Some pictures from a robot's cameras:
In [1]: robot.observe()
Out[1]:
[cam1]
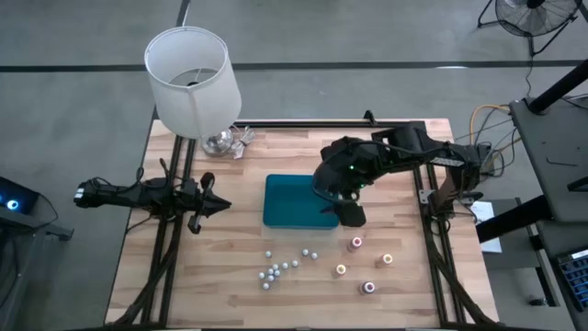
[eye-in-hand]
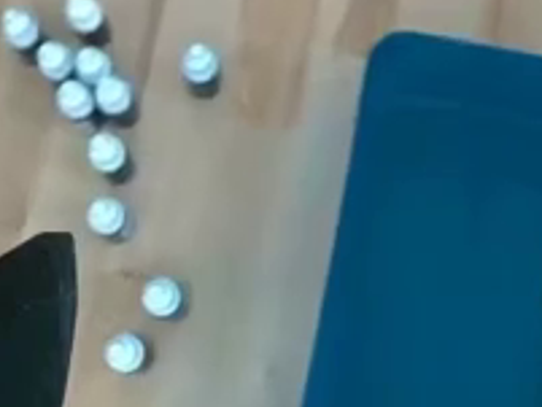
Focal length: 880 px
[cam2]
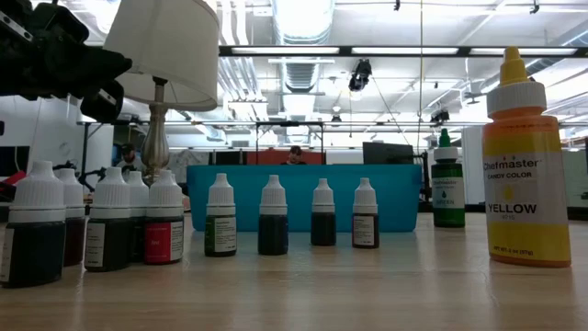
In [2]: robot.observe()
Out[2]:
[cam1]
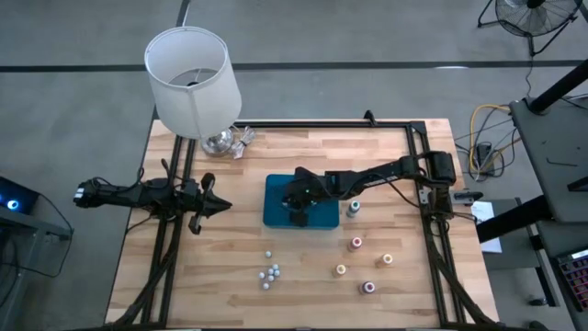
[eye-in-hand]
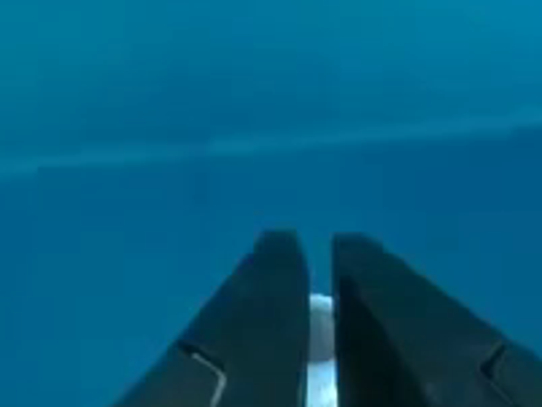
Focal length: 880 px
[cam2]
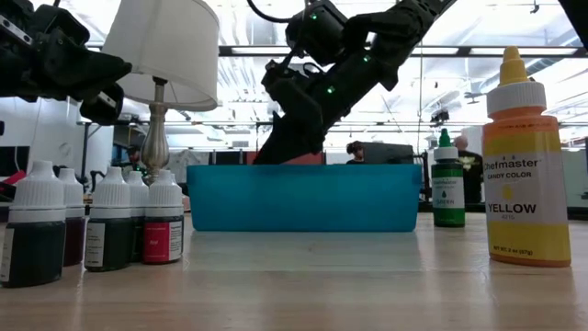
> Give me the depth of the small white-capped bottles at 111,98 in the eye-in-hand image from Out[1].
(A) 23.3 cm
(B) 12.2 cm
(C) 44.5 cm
C
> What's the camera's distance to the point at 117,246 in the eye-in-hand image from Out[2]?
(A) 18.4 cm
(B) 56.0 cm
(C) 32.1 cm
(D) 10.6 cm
A
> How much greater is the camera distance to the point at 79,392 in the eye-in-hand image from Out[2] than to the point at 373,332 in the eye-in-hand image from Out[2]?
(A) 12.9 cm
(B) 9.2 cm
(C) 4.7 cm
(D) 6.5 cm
B
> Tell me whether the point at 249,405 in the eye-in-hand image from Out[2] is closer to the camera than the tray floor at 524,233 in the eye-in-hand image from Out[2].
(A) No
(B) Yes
B
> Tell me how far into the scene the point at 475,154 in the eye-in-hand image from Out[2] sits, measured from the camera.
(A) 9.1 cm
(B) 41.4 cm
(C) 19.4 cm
C
